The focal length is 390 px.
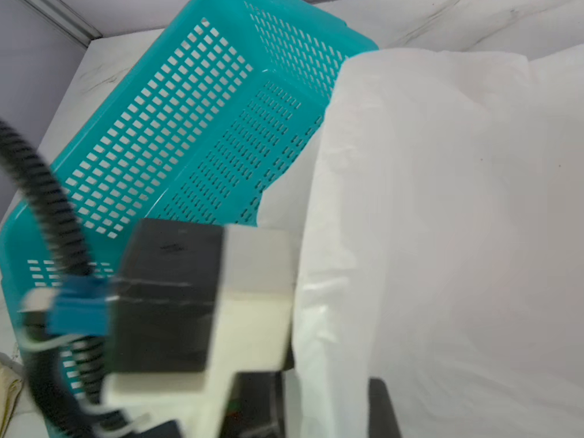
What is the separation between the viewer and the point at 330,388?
0.091 metres

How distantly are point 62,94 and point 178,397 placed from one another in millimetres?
786

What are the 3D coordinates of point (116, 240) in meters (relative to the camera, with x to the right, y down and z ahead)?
(-0.199, 0.020, 0.502)

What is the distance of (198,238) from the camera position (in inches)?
4.52

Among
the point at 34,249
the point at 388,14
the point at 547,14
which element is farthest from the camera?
the point at 34,249

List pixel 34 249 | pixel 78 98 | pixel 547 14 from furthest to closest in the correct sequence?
1. pixel 78 98
2. pixel 34 249
3. pixel 547 14

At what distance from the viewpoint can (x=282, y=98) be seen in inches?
17.80

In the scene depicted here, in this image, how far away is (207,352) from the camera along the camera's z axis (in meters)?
0.104

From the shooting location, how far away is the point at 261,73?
475 mm

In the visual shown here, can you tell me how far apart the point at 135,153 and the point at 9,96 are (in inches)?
14.99

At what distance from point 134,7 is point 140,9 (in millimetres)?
11

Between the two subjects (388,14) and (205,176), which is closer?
(388,14)

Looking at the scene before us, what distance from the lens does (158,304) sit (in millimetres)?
96

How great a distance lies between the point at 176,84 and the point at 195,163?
8.9 cm

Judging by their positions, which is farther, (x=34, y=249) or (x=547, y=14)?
(x=34, y=249)

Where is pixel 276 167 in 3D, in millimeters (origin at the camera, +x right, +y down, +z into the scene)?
(-13, -54, 425)

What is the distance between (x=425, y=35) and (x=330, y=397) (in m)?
0.384

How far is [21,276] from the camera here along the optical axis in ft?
1.348

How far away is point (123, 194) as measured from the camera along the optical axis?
18.89 inches

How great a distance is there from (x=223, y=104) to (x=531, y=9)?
34.9 cm

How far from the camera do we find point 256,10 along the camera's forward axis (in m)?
0.387

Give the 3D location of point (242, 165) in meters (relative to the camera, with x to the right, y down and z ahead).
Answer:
(-0.052, -0.059, 0.452)
